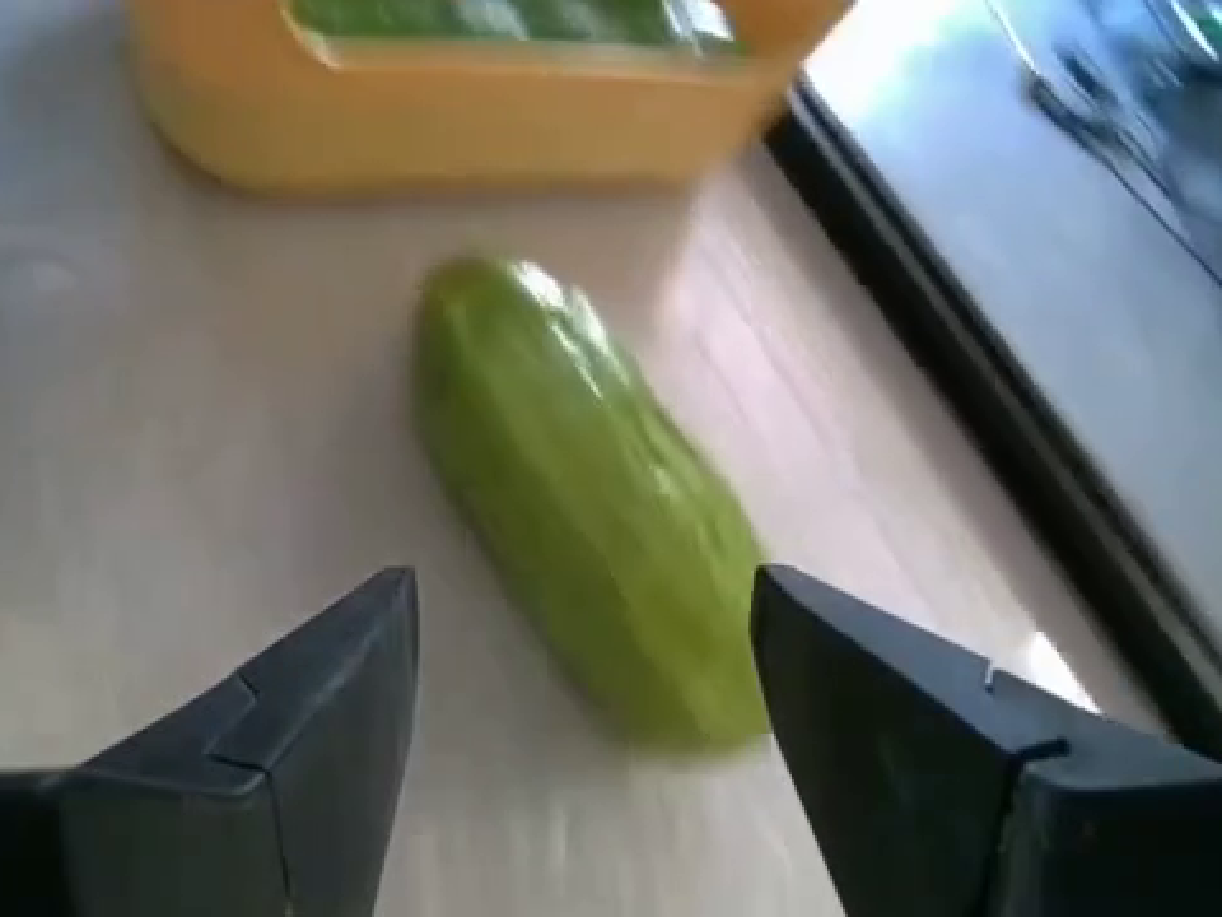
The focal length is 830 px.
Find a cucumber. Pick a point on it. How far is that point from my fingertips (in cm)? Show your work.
Where the fingertips would meet: pixel (599, 602), depth: about 10.9 cm
Cucumber: pixel (599, 508), depth: about 15.5 cm
Ahead = object depth - fingertip depth = 15.5 - 10.9 = 4.6 cm
Right of the fingertips: about 0.4 cm
Down from the fingertips: about -1.0 cm
Total distance = sqrt(ahead^2 + right^2 + down^2) = sqrt(4.6^2 + 0.4^2 + (-1.0)^2) = 4.7 cm
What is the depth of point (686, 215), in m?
0.271
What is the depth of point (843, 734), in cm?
8.2
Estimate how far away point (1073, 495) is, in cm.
23.6
